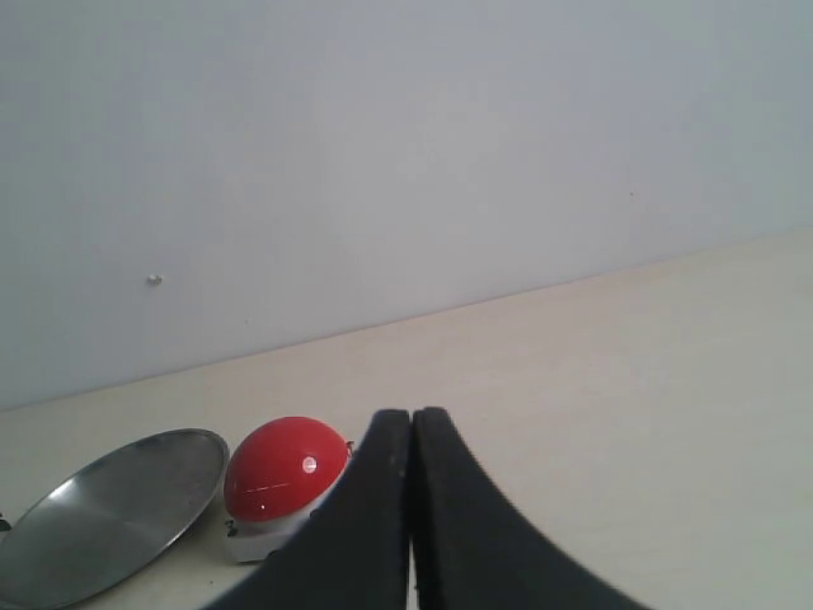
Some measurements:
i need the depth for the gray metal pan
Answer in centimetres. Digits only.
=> 55.1
